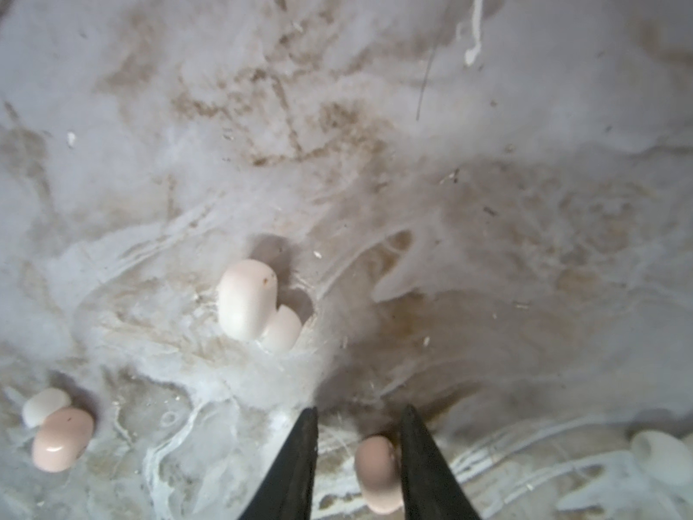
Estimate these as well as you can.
Depth of the marble table at (535, 134) from the viewer?

6.7 centimetres

Calculate the distance from the white earbud at (244, 299) to the marble table at (535, 134).

8.1 centimetres

Point (519, 334) and point (324, 326): distance?

5.7 centimetres

Need to know if the white earbud at (244, 299) is further from the camera than point (191, 388).

nope

I need the actual distance from point (510, 159) to point (307, 210), not the on-screen one.

5.3 centimetres

